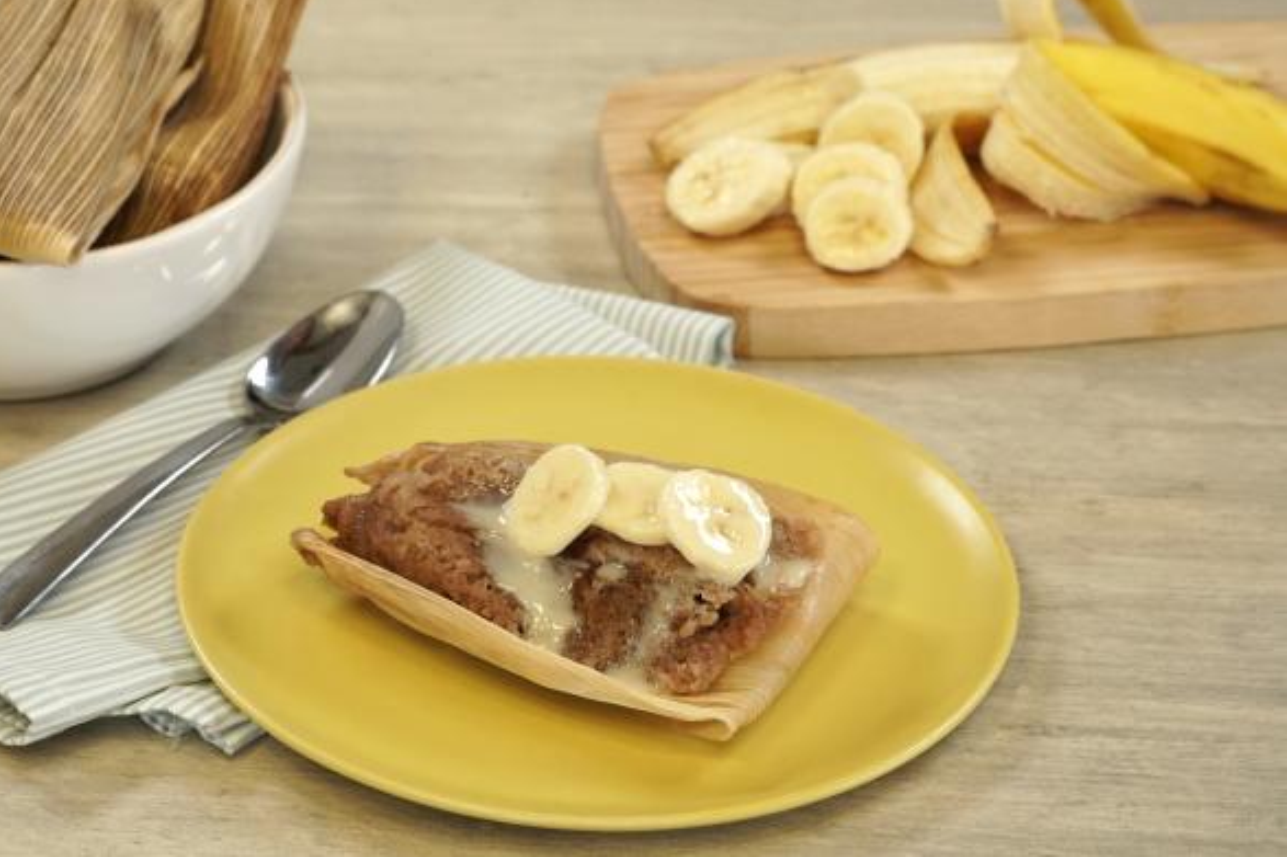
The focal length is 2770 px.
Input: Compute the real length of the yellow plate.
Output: Roughly 22.0 centimeters at its longest.
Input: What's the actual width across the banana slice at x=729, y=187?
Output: roughly 3.3 centimeters
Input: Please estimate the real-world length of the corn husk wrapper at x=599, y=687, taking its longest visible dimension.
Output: It comes to about 13.8 centimeters.
